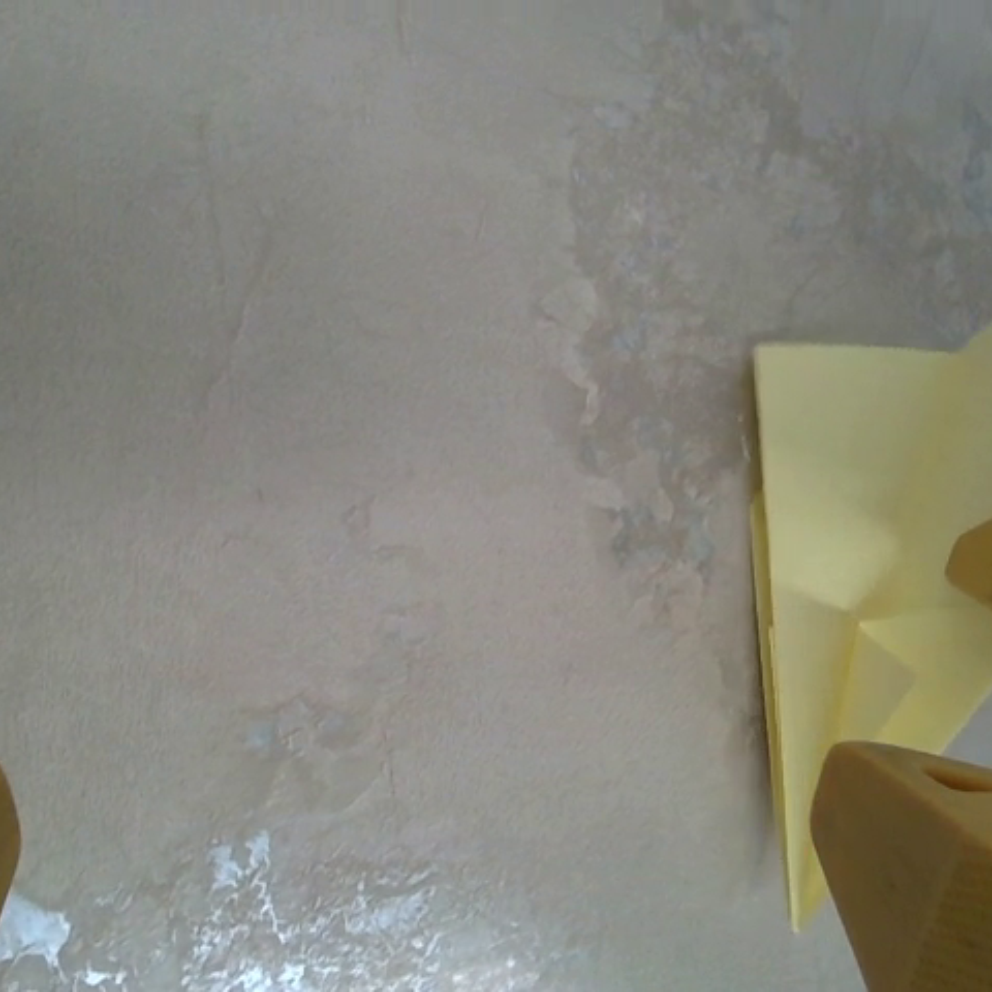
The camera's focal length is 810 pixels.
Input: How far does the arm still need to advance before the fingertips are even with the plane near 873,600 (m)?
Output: About 0.180 m
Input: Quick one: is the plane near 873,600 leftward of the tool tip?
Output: No
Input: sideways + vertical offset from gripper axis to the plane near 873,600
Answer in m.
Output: 0.174 m right, then 0.094 m down
